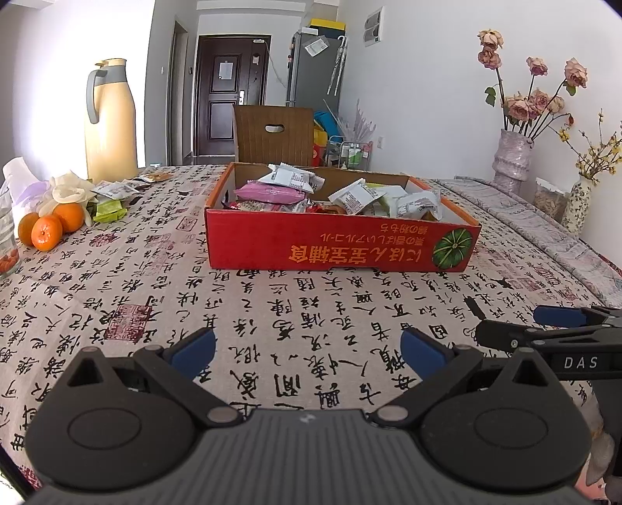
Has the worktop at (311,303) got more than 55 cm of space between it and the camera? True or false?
False
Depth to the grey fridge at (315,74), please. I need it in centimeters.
270.3 cm
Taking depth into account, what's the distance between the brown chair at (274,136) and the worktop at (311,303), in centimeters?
115.3 cm
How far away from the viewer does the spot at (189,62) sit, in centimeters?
331.7 cm
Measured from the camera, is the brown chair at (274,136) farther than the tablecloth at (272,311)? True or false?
True
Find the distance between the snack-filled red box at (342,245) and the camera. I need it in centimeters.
30.9 cm
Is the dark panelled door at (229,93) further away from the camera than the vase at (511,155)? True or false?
True
